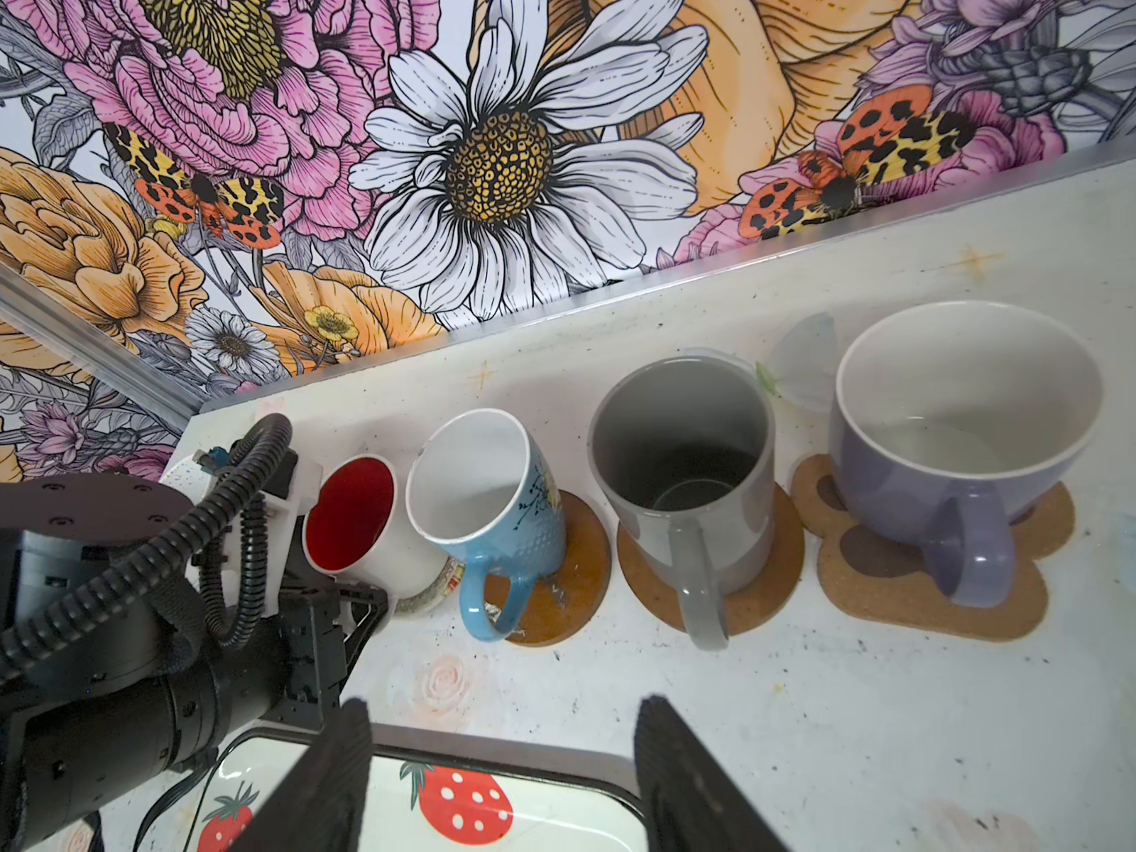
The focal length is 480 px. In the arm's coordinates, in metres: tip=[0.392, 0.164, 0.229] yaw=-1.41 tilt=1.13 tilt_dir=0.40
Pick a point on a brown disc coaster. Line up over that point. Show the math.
Brown disc coaster: pixel (580, 582)
Where the gripper would land: (679, 772)
Error right in the image: about -0.042 m
Error up in the image: about 0.103 m
Image right, in the arm's axes = (cos(yaw), sin(yaw)) = (cos(-1.41), sin(-1.41)) = (0.160, -0.987)
Image up, in the arm's axes = (-sin(yaw), cos(yaw)) = (0.987, 0.160)
Move = error right * image right + error up * image up = -0.042 * (0.160, -0.987) + 0.103 * (0.987, 0.160) = (0.095, 0.058) m
Target = tip + move = (0.392, 0.164) + (0.095, 0.058) = (0.487, 0.222) m
Distance to move = sqrt(0.095^2 + 0.058^2) = 0.111 m
Lined up before the move (within 0.02 m)? 0.111 >= 0.02, so no
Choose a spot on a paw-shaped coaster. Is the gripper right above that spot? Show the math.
Paw-shaped coaster: pixel (889, 598)
Where the gripper would land: (679, 772)
Error right in the image: about 0.123 m
Error up in the image: about 0.069 m
Image right, in the arm's axes = (cos(yaw), sin(yaw)) = (cos(-1.41), sin(-1.41)) = (0.160, -0.987)
Image up, in the arm's axes = (-sin(yaw), cos(yaw)) = (0.987, 0.160)
Move = error right * image right + error up * image up = 0.123 * (0.160, -0.987) + 0.069 * (0.987, 0.160) = (0.088, -0.110) m
Target = tip + move = (0.392, 0.164) + (0.088, -0.110) = (0.480, 0.054) m
Distance to move = sqrt(0.088^2 + (-0.110)^2) = 0.141 m
Lined up (within 0.02 m)? 0.141 >= 0.02, so no
